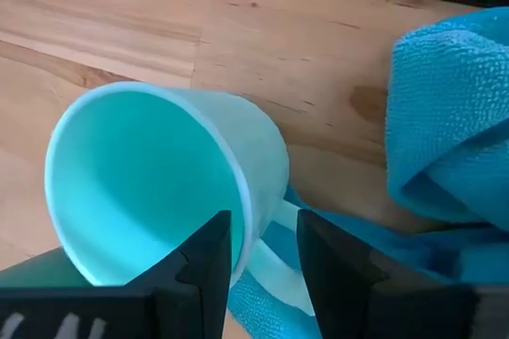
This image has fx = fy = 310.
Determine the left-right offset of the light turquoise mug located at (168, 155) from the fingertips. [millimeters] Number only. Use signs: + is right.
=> -51
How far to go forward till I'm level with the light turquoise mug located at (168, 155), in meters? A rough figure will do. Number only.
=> 0.07
